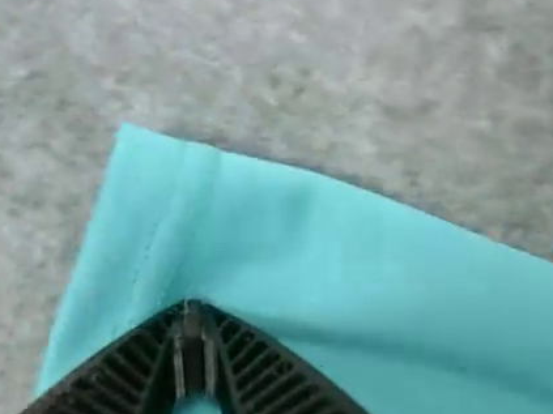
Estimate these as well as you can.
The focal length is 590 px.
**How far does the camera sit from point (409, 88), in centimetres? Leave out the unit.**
12.5

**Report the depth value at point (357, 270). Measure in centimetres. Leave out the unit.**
12.2

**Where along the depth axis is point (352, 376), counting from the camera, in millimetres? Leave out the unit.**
125

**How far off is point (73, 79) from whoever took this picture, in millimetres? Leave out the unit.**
119

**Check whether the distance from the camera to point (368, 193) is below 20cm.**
yes

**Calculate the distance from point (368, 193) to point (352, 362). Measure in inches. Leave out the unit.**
1.4

